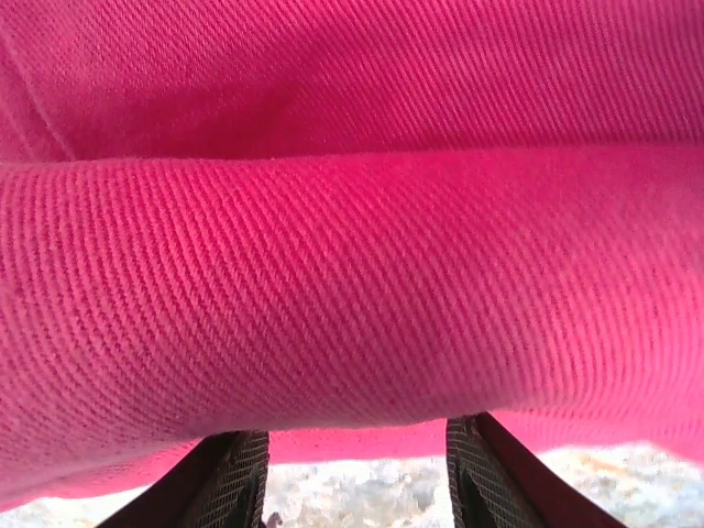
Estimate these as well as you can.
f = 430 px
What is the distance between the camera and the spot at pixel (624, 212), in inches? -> Roughly 3.1 in from the viewpoint.
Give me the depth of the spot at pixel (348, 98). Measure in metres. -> That's 0.101 m.
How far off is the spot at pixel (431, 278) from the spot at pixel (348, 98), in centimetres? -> Approximately 5.3 cm.
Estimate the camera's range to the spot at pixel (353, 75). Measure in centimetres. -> The camera is 9.9 cm from the spot at pixel (353, 75).
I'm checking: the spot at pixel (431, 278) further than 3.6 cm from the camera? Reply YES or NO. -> YES.
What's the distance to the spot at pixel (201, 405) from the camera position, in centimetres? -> Depth: 7.1 cm.
